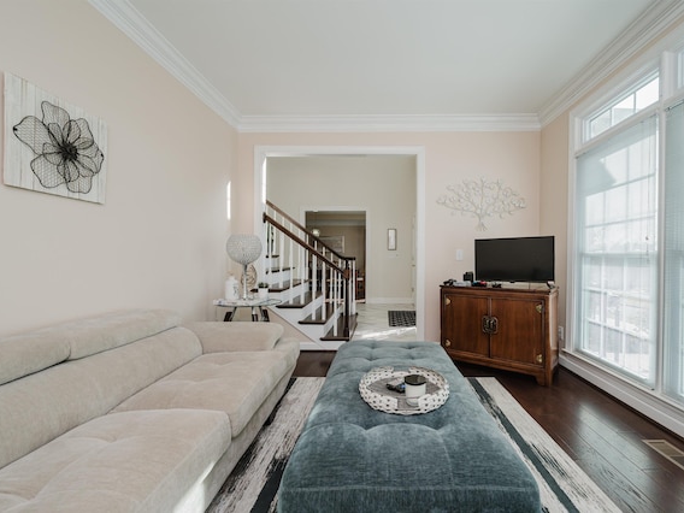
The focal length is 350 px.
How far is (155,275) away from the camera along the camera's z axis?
267cm

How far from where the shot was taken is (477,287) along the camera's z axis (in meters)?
3.33

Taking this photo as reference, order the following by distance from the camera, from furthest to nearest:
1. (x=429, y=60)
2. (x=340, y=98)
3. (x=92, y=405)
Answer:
(x=340, y=98)
(x=429, y=60)
(x=92, y=405)

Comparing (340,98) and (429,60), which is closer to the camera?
(429,60)

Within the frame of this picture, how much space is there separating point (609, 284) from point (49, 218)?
12.5 feet

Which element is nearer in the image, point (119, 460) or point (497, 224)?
point (119, 460)

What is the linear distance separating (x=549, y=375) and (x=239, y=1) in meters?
3.63

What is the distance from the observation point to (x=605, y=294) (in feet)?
9.15

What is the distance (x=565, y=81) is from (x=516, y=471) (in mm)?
3390

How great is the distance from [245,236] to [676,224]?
328 centimetres

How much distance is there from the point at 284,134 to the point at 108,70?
2.07m

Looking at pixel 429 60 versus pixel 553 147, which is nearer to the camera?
pixel 429 60

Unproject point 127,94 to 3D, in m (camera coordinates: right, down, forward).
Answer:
(-1.44, -1.09, 2.40)

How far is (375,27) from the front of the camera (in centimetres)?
240

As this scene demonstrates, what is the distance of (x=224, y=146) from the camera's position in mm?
3844

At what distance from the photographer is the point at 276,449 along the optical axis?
1975 millimetres

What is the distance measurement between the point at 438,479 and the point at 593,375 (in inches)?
101

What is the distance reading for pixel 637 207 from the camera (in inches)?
94.9

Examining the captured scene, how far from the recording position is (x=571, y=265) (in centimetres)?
319

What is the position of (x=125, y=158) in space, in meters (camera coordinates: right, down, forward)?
(-1.44, -0.66, 2.38)

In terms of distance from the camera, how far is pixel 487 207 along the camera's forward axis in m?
3.92

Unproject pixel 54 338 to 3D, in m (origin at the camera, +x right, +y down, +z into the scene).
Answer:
(-1.24, 0.36, 1.55)

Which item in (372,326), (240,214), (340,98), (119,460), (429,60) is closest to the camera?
(119,460)
